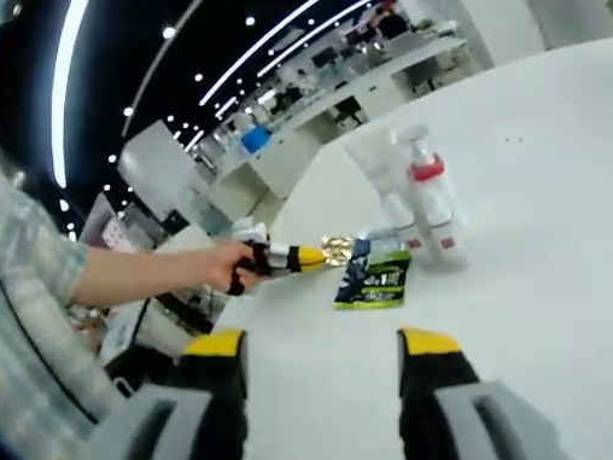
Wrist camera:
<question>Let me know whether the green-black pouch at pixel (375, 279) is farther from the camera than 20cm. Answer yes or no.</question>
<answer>yes</answer>
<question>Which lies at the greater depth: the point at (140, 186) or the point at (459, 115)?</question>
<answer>the point at (140, 186)</answer>
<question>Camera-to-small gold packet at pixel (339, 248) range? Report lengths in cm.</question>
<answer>about 46.8cm</answer>
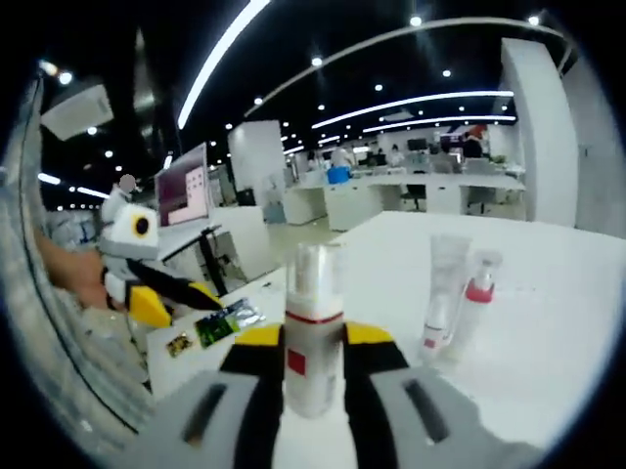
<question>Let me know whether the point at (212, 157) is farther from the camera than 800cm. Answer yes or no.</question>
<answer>no</answer>
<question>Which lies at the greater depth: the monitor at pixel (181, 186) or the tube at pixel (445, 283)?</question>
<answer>the monitor</answer>
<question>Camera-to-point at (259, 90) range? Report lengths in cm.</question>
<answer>about 305.7cm</answer>
